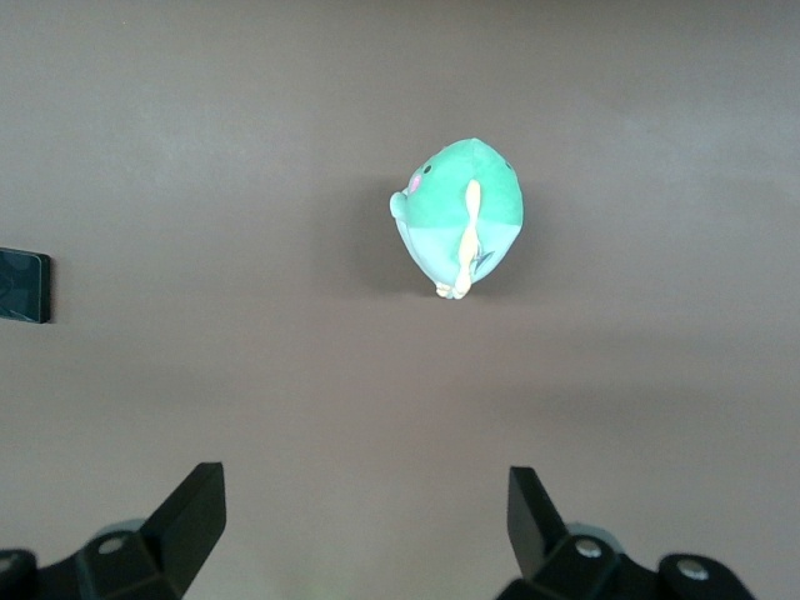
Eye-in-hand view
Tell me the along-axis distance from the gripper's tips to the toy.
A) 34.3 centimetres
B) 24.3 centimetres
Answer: B) 24.3 centimetres
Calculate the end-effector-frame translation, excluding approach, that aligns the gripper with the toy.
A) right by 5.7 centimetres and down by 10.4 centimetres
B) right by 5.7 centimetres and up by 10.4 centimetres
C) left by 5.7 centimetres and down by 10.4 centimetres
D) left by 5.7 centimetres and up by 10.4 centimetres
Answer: B) right by 5.7 centimetres and up by 10.4 centimetres
